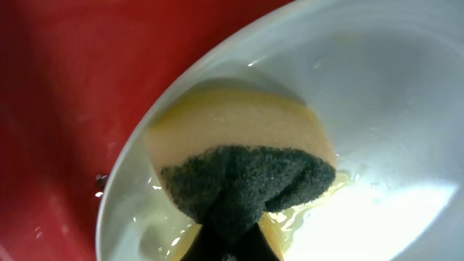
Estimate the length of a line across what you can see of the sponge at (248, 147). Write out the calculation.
Actual span ≈ 5.8 cm
Endpoints: (175, 204), (303, 105)
Span in pixels = √((303 − 175)² + (204 − 105)²) = 162 px
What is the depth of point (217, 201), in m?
0.076
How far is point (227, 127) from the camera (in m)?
0.079
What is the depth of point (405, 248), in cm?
13.8
